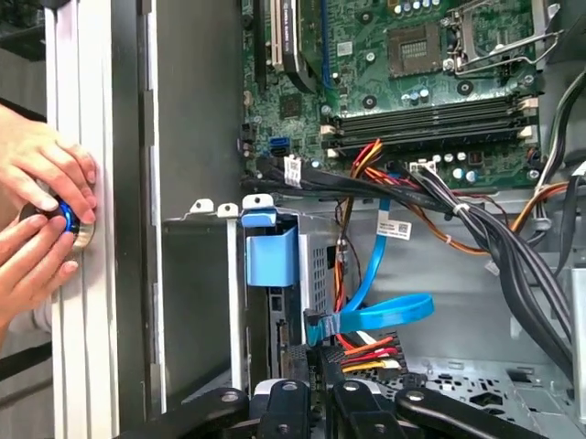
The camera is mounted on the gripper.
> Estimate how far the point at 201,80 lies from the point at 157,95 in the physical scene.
82 millimetres
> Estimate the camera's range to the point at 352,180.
240 millimetres
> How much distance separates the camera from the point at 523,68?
270 millimetres
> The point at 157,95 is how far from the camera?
203 millimetres
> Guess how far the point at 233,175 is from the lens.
320 millimetres
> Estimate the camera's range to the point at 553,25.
244 millimetres
